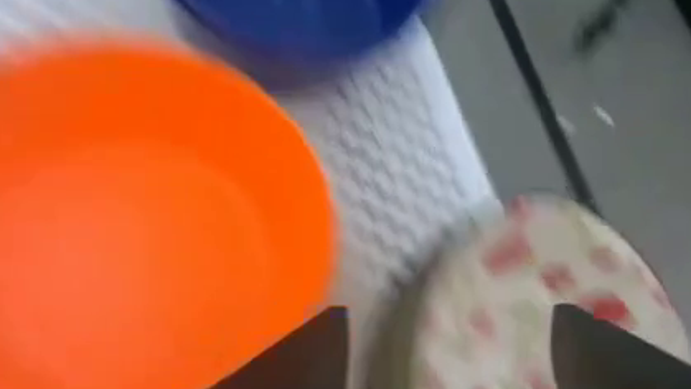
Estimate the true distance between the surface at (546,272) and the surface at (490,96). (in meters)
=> 1.52 metres
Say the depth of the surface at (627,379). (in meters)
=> 0.07 metres
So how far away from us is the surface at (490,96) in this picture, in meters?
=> 1.61 metres
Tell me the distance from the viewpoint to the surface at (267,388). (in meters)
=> 0.07 metres
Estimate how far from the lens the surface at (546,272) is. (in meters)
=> 0.17 metres
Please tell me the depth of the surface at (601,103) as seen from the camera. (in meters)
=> 1.74 metres
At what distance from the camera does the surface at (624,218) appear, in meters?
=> 1.58 metres
